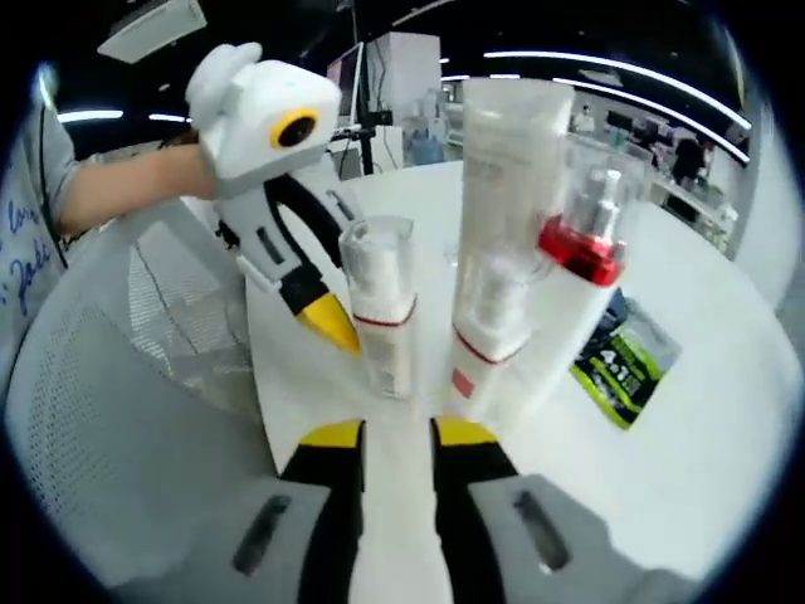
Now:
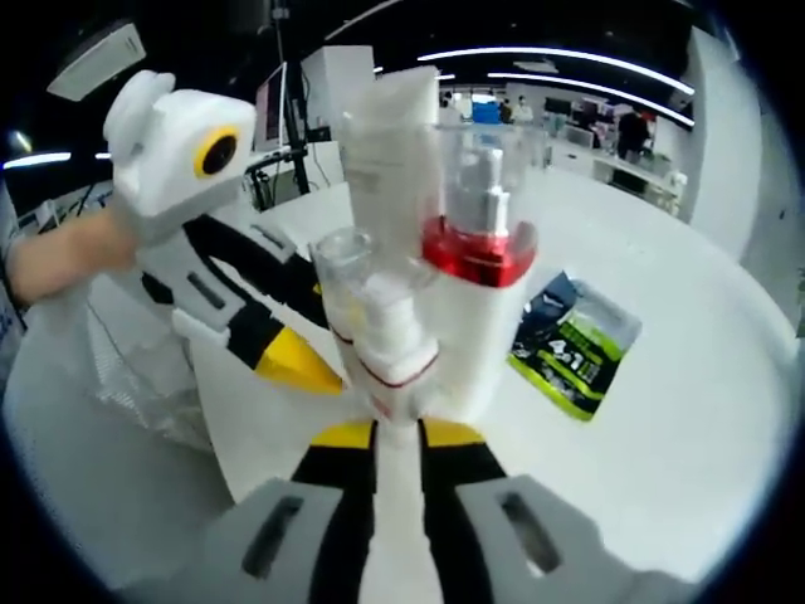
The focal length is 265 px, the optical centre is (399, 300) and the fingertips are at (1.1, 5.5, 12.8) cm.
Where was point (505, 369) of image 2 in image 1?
[566, 367]
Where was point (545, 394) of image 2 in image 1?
[592, 398]
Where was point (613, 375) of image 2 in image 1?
[651, 392]
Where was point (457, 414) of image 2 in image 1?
[524, 402]
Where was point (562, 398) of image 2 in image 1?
[607, 404]
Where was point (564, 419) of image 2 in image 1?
[606, 424]
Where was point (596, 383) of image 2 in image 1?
[637, 396]
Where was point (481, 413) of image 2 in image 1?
[540, 405]
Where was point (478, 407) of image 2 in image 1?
[541, 398]
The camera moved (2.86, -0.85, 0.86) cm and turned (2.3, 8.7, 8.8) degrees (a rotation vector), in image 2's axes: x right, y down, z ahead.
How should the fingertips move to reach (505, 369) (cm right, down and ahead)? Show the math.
In image 1: (566, 367)
Lens distortion: too large to triangulate
Depth by eye ≈ 18.8 cm
Right of the camera ≈ 8.1 cm
Down from the camera ≈ 5.3 cm
From the fingertips = (right, down, depth) − fingertips = (8.1, 5.3, 18.8) − (1.1, 5.5, 12.8) = (7.0, -0.2, 6.0) cm
Is that point where the fingertips would close? no
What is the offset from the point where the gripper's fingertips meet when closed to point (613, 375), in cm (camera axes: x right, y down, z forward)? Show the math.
In image 1: (651, 392)
Lens distortion: too large to triangulate
Depth by eye ≈ 16.1 cm
Right of the camera ≈ 17.8 cm
Down from the camera ≈ 6.3 cm
From the fingertips = (right, down, depth) − fingertips = (17.8, 6.3, 16.1) − (1.1, 5.5, 12.8) = (16.7, 0.8, 3.3) cm
Is that point where the fingertips would close? no
